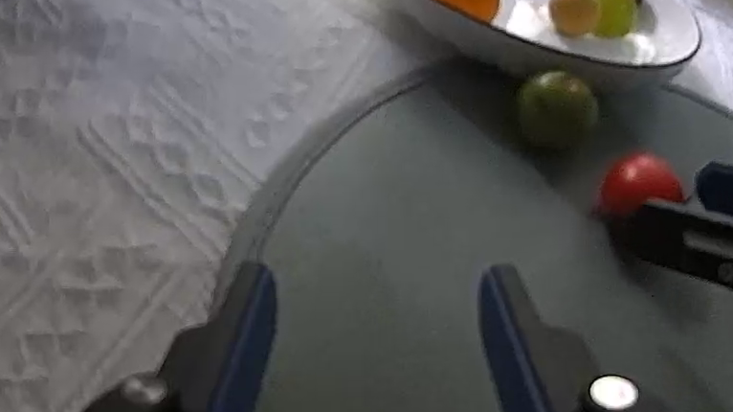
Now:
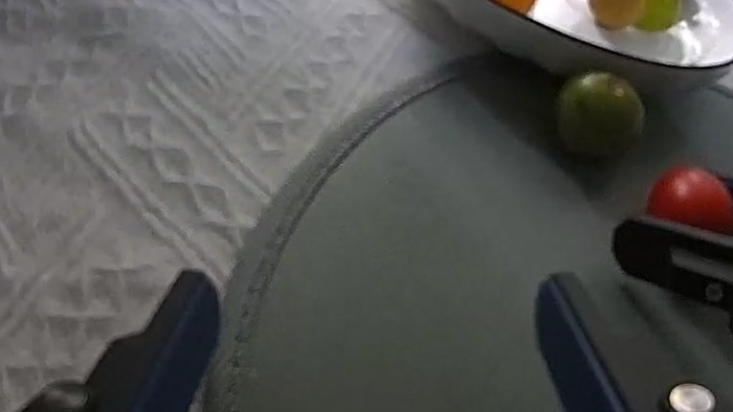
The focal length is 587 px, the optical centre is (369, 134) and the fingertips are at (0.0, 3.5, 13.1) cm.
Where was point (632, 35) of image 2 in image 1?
[590, 41]
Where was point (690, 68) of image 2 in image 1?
[642, 67]
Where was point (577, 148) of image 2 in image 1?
[538, 140]
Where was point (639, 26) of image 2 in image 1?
[598, 33]
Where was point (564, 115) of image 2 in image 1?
[524, 111]
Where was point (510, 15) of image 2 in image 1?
[475, 25]
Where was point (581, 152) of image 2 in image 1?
[542, 145]
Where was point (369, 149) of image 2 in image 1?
[348, 144]
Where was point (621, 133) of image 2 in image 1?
[576, 126]
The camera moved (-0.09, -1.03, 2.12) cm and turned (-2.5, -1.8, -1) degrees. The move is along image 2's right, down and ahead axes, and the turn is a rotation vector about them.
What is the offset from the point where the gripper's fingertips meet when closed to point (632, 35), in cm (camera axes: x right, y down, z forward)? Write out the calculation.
Same point in image 1: (590, 41)
Lens distortion: too large to triangulate
Estimated depth ≈ 24.8 cm
Right of the camera ≈ 12.0 cm
Down from the camera ≈ -4.5 cm
Offset = (right, down, depth) - fingertips = (12.0, -4.5, 24.8) - (0.0, 3.5, 13.1) = (12.0, -8.0, 11.7) cm
Between the fingers? no
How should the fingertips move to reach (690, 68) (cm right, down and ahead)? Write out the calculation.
Same point in image 1: (642, 67)
Lens distortion: too large to triangulate
Estimated depth ≈ 19.1 cm
Right of the camera ≈ 11.7 cm
Down from the camera ≈ -2.4 cm
Offset = (right, down, depth) - fingertips = (11.7, -2.4, 19.1) - (0.0, 3.5, 13.1) = (11.7, -5.9, 6.0) cm
Between the fingers? no
